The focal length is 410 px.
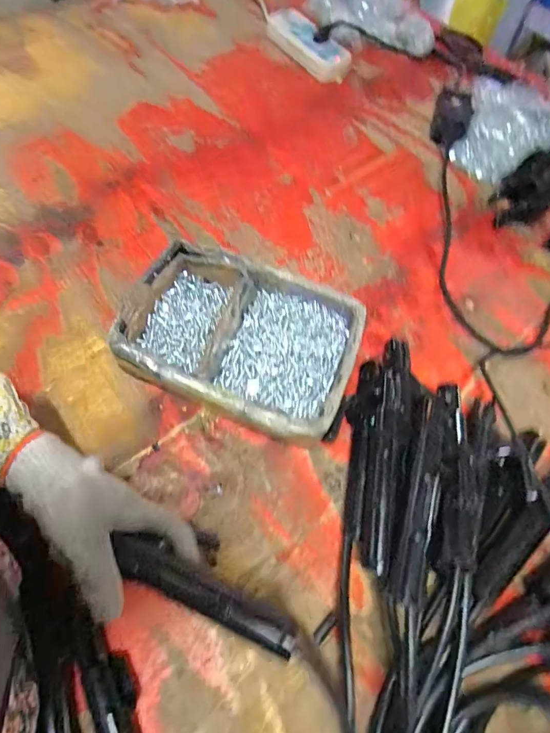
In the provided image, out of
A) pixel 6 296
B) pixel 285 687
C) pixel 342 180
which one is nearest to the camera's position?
pixel 285 687

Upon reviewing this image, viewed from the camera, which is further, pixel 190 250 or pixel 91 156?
pixel 91 156

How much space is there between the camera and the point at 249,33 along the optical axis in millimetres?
848

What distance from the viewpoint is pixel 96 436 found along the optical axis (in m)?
0.43

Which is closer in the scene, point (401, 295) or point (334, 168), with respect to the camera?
point (401, 295)

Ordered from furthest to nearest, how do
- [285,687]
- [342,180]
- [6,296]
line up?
[342,180] → [6,296] → [285,687]

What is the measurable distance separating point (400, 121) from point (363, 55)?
179mm

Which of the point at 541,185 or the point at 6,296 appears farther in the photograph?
the point at 541,185

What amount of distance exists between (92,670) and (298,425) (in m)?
0.27

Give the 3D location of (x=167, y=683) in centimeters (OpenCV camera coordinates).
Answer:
(-9.5, 27.0, 36.3)

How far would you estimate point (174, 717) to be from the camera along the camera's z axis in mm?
356

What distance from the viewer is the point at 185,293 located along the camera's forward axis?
49.9cm

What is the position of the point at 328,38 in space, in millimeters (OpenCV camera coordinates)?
(99, -619, 735)

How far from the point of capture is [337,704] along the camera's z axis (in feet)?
1.23

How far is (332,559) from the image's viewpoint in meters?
0.42

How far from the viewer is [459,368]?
0.53 meters

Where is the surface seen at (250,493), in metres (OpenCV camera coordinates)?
(-0.028, 0.131, 0.437)

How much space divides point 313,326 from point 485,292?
0.27 meters

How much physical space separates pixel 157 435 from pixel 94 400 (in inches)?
3.33

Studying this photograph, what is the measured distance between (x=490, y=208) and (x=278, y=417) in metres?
0.50

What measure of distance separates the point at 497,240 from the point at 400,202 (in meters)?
0.15

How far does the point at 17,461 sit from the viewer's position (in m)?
0.31

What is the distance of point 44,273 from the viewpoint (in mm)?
501
